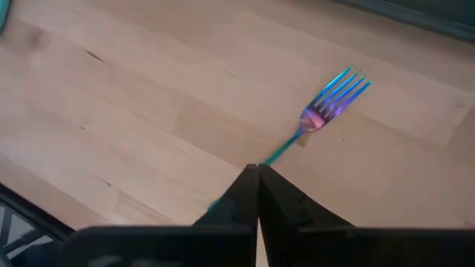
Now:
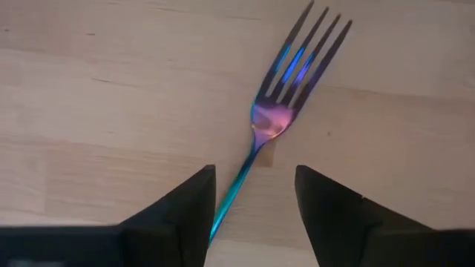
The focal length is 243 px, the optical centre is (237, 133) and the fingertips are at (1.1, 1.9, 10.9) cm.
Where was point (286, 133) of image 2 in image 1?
[318, 131]
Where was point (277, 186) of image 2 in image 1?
[304, 158]
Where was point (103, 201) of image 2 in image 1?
[203, 136]
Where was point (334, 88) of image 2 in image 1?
[355, 114]
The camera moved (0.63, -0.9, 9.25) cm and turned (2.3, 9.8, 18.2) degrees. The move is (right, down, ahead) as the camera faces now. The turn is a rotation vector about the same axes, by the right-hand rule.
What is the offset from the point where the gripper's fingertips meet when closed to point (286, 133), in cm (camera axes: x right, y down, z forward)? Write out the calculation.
In image 1: (318, 131)
Lens distortion: small
With the camera's turn undone = (318, 131) rotated by (-2.3, -9.8, -18.2) degrees = (272, 123)
Parallax in x = 272 − 286 = -14 px
Pixels from centre = 272 − 237 = 35 px
Depth = (focal length × move right − pixels from centre × move ahead) ÷ parallax = (243 × 0.63 − 35 × 9.25) ÷ (-14) = (153.09 − 323.75) ÷ (-14) = -170.66 ÷ (-14) = 12.2 cm
Right of the camera = (x − centre x) × depth ÷ focal length = (286 − 237) × 12.2 ÷ 243 = 2.5 cm
Down from the camera = (y − centre y) × depth ÷ focal length = (133 − 133) × 12.2 ÷ 243 = 0.0 cm
Offset = (right, down, depth) − fingertips = (2.5, 0.0, 12.2) − (1.1, 1.9, 10.9) = (1.4, -1.9, 1.3) cm
Would closing now pinch that exact spot? no
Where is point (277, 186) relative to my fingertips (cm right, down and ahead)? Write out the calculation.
In image 1: (304, 158)
Lens distortion: small
With the camera's turn undone = (304, 158) rotated by (-2.3, -9.8, -18.2) degrees = (267, 152)
Parallax in y = 152 − 186 = -34 px
Pixels from centre = 152 − 133 = 19 px
Depth = (focal length × move down − pixels from centre × move ahead) ÷ parallax = (243 × (-0.9) − 19 × 9.25) ÷ (-34) = (-218.7 − 175.75) ÷ (-34) = -394.45 ÷ (-34) = 11.6 cm
Right of the camera = (x − centre x) × depth ÷ focal length = (277 − 237) × 11.6 ÷ 243 = 1.9 cm
Down from the camera = (y − centre y) × depth ÷ focal length = (186 − 133) × 11.6 ÷ 243 = 2.5 cm
Offset = (right, down, depth) − fingertips = (1.9, 2.5, 11.6) − (1.1, 1.9, 10.9) = (0.8, 0.6, 0.7) cm
Would closing now pinch that exact spot? yes
